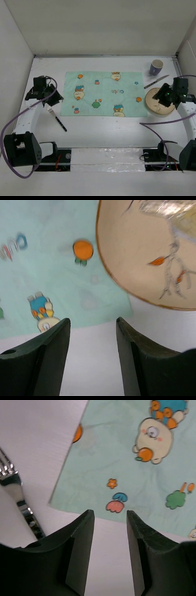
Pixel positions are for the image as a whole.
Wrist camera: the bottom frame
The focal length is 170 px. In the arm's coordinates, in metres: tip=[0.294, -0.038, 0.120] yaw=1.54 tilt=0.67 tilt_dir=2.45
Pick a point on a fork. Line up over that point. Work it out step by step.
Fork: pixel (6, 481)
Where the gripper would land: (78, 480)
Error right in the image ≈ -0.087 m
Error up in the image ≈ 0.011 m
Image right, in the arm's axes = (cos(yaw), sin(yaw)) = (cos(1.54), sin(1.54)) = (0.031, 1.000)
Image up, in the arm's axes = (-sin(yaw), cos(yaw)) = (-1.000, 0.031)
Move = error right × image right + error up × image up = -0.087 × (0.031, 1.000) + 0.011 × (-1.000, 0.031) = (-0.014, -0.087) m
New position = tip + move = (0.294, -0.038) + (-0.014, -0.087) = (0.280, -0.125) m
Length of the move = √((-0.014)² + (-0.087)²) = 0.088 m
Lined up before moving (within 0.02 m)? 0.088 ≥ 0.02, so no
